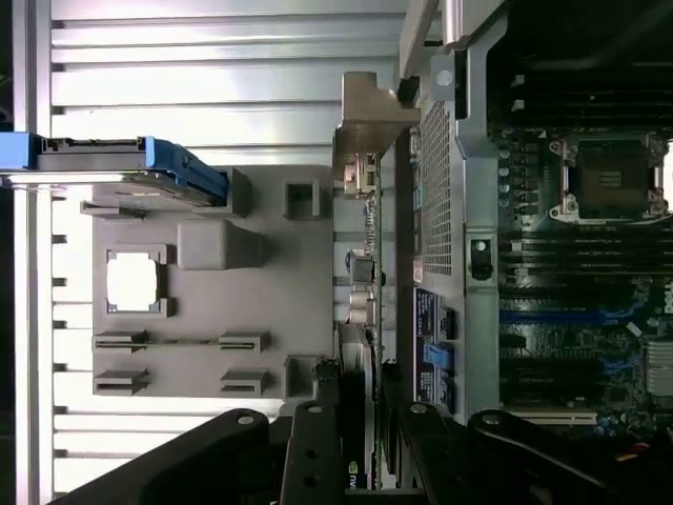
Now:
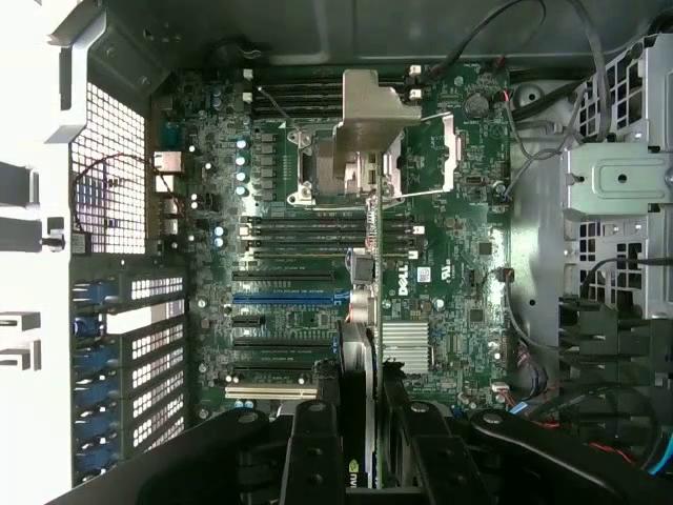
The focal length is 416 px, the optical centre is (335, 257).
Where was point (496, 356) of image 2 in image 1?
out of view
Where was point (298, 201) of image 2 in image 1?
[561, 215]
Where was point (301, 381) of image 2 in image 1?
[569, 404]
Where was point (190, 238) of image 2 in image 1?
hidden
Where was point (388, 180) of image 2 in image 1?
[658, 194]
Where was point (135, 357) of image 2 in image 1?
hidden
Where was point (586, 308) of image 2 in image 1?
out of view
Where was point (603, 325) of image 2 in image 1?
out of view
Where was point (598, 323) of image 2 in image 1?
out of view
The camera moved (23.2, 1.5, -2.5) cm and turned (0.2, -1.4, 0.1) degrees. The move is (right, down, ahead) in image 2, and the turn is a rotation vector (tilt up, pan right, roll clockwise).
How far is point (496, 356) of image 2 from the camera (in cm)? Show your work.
Match in image 1: out of view, so can't triangulate
Depth ≈ 35.4 cm
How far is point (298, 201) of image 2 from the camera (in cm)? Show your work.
Match in image 1: (561, 215)
Lens distortion: small
With the camera's turn undone = (561, 215) rotated by (-0.2, 1.4, -0.1) degrees = (574, 215)
Disparity in x = 574 − 298 = 276 px
Pixels from centre = 574 − 335 = 239 px
Depth = (focal length × move right − pixels from centre × move ahead) / disparity = (416 × 23.2 − 239 × (-2.5)) / 276 = (9651.2 − (-597.5)) / 276 = 10248.7 / 276 = 37.1 cm
